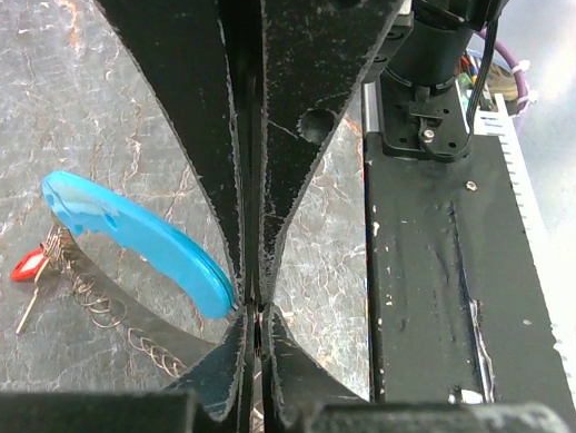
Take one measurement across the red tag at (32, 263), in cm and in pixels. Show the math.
Physical size ≈ 2.4 cm
Edges: (15, 281), (43, 253)
Apparent size = √((43 − 15)² + (281 − 253)²) = 40 px
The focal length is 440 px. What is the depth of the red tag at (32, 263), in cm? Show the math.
Depth = focal length × physical size ÷ apparent size = 440 × 2.4 ÷ 40 = 26.4 cm
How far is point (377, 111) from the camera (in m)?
0.38
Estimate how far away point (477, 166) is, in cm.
34.6
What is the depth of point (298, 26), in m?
0.07
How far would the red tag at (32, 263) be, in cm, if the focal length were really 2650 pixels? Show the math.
Depth = focal length × physical size ÷ apparent size = 2650 × 2.4 ÷ 40 = 159.0 cm
